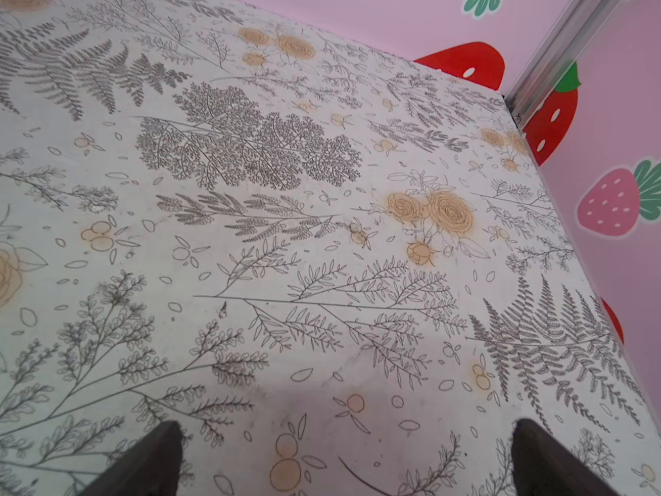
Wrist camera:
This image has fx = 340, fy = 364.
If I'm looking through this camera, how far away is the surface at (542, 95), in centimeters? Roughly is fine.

43 cm

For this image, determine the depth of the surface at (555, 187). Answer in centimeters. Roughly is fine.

39 cm

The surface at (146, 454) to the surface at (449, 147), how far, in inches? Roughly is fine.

12 in

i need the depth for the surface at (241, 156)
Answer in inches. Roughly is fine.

9 in

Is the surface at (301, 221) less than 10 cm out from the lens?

no

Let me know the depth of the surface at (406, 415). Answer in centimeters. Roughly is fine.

17 cm

